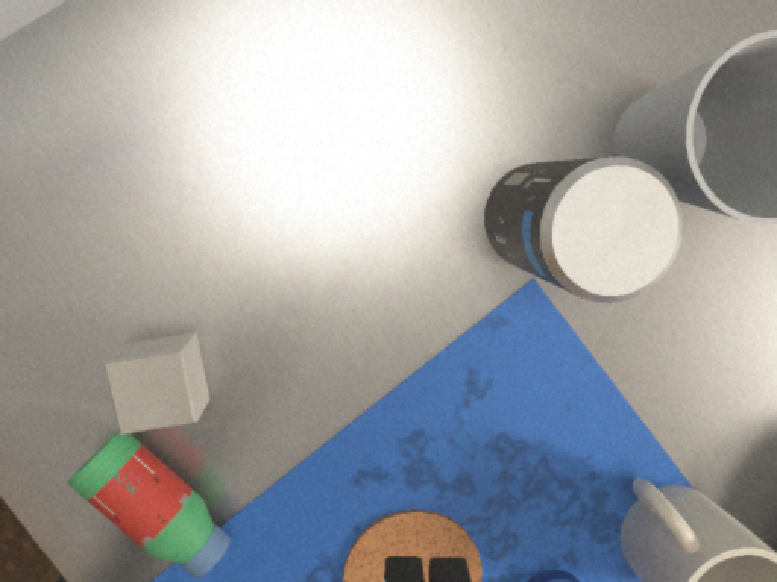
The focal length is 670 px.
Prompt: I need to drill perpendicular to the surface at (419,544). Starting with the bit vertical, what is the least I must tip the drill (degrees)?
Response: 0

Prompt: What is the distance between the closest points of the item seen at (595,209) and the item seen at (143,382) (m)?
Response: 0.188

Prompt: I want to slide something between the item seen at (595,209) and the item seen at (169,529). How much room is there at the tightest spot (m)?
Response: 0.236

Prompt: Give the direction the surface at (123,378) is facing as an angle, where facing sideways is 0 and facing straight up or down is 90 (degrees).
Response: 90

